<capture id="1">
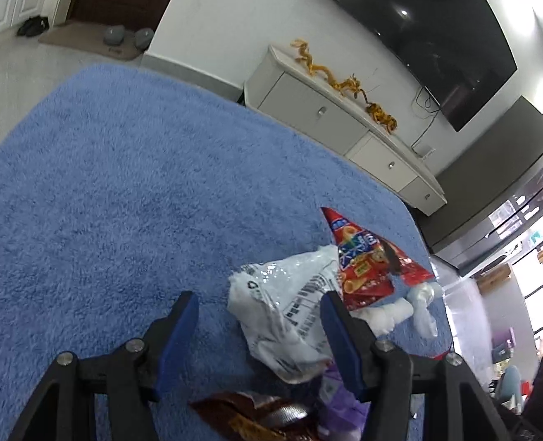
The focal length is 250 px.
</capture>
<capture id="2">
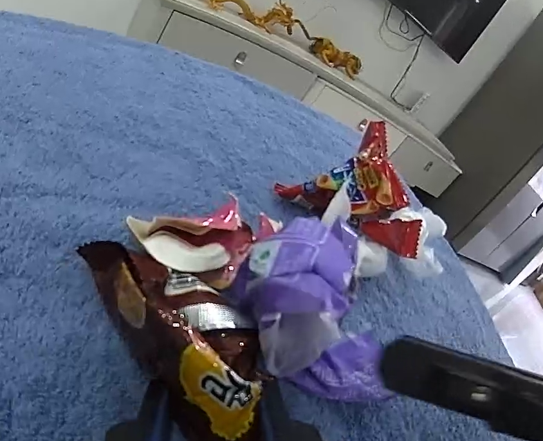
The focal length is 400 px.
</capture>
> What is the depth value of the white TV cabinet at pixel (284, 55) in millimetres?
1290 mm
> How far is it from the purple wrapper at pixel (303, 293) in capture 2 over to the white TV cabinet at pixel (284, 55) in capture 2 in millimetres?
1312 mm
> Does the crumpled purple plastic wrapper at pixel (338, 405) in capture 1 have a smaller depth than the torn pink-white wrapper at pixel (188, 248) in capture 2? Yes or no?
Yes
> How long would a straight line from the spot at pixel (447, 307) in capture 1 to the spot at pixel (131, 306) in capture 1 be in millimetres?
2204 mm
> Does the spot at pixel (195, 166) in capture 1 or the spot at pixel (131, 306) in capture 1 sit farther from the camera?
The spot at pixel (195, 166) in capture 1
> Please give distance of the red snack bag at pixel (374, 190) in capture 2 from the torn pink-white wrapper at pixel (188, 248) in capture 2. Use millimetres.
133 mm
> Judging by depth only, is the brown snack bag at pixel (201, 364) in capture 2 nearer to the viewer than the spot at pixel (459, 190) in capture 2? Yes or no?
Yes
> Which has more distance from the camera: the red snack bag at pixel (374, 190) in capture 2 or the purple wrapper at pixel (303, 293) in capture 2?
The red snack bag
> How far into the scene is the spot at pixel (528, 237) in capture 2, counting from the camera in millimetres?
2319 mm
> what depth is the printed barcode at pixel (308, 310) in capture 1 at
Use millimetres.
129 mm
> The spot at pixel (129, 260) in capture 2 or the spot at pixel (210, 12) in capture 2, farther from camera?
The spot at pixel (210, 12) in capture 2
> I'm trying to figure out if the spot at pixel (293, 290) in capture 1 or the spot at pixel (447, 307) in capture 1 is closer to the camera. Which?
The spot at pixel (293, 290) in capture 1
